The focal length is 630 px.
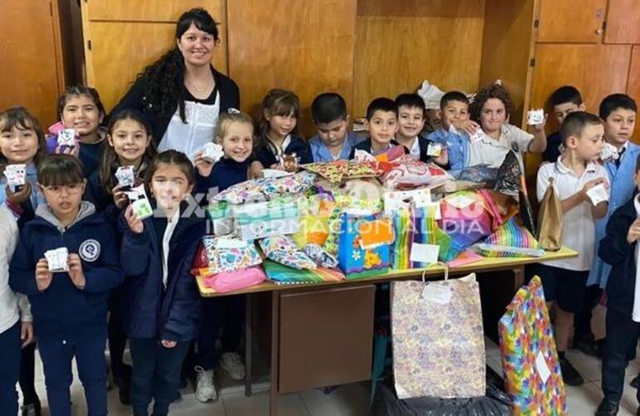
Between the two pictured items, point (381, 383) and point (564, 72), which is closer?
point (381, 383)

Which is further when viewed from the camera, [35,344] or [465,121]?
[465,121]

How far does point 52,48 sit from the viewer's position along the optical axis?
125 inches

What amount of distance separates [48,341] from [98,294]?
24cm

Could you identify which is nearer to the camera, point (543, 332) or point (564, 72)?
point (543, 332)

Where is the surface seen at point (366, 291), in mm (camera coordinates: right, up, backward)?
(181, -321, -2434)

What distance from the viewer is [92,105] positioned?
2723 millimetres

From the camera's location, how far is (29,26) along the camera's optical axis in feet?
10.3

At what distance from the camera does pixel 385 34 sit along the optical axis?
3.79 metres

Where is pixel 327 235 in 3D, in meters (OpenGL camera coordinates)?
(0.03, -0.11, -2.40)

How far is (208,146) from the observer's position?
2.58 meters

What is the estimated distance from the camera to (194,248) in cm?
238

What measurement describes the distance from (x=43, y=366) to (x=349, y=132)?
186cm

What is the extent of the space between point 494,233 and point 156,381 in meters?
1.50

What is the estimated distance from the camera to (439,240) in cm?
249

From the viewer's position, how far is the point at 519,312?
253 cm

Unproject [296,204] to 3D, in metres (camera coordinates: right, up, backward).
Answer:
(-0.09, 0.01, -2.38)

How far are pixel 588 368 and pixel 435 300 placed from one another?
1.26m

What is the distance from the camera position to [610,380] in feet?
9.09

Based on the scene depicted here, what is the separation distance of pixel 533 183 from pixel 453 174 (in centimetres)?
104

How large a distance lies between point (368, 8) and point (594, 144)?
1.53 m
